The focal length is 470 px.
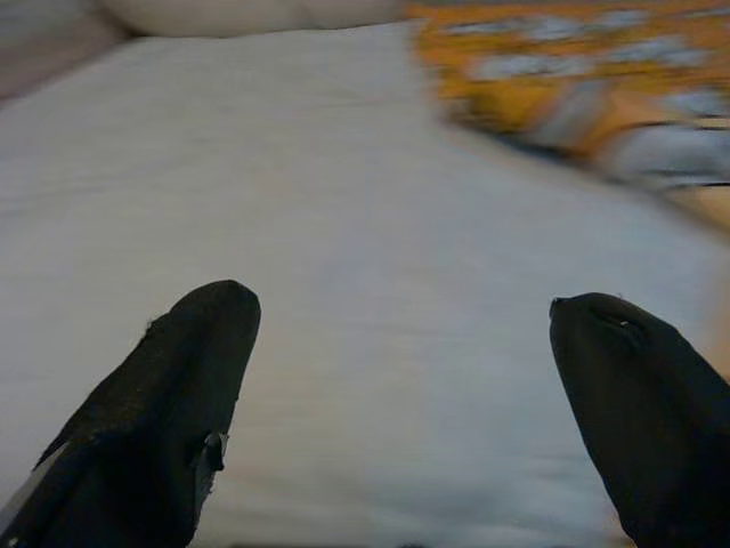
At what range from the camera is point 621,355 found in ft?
0.25

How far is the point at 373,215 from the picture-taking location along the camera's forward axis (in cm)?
44.7

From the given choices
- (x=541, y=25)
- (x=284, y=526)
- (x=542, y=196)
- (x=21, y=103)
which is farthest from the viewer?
(x=541, y=25)

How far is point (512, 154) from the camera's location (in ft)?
1.76

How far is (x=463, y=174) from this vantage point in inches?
19.95

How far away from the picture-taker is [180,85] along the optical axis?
805 millimetres

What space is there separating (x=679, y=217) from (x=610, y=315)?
1.397ft

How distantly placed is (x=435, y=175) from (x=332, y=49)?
1.738 ft

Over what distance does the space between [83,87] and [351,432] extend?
83.6cm

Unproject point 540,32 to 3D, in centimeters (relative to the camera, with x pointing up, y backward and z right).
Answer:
(47.0, -90.9, 33.7)

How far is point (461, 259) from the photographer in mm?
389

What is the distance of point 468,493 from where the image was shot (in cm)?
25.4

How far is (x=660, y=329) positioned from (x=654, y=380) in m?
0.01

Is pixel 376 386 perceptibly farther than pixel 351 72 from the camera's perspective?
No

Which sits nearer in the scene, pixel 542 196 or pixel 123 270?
pixel 123 270

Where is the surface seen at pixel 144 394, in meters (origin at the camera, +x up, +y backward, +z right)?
(-0.016, -0.062, -0.029)

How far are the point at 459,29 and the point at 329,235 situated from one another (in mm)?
742

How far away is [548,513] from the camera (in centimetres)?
25.0

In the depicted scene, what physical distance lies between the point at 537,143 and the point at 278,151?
299 mm

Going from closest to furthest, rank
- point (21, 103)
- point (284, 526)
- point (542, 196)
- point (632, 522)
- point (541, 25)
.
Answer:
point (632, 522)
point (284, 526)
point (542, 196)
point (21, 103)
point (541, 25)

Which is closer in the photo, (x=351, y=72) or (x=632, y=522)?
(x=632, y=522)

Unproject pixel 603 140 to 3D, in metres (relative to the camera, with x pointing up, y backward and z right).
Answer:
(0.132, -0.464, 0.235)

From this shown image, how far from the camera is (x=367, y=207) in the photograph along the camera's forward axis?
1.506ft
